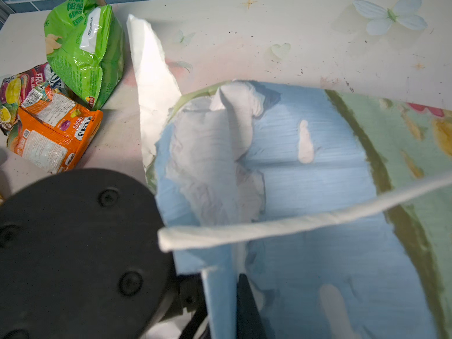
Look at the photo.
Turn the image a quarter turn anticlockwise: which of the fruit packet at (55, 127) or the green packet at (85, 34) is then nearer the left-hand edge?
the green packet
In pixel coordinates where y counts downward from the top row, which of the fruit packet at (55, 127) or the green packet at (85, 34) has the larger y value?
the fruit packet
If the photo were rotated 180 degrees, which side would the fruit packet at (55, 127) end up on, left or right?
right
